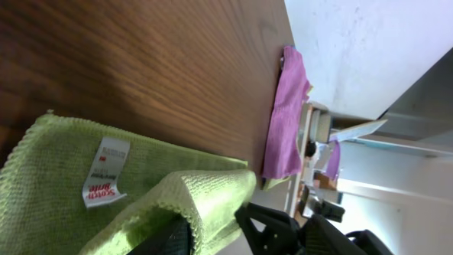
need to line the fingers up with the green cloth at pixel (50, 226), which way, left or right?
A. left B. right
A
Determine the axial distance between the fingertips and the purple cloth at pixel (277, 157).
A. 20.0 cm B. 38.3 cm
B
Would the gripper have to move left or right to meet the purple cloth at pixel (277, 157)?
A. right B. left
A
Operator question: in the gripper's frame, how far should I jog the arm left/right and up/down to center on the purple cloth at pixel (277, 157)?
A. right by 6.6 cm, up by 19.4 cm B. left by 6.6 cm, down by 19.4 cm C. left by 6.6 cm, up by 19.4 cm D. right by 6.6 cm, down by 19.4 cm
D
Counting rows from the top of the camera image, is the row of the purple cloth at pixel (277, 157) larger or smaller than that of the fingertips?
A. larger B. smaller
B
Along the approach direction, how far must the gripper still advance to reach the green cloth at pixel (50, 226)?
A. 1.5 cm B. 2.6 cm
A
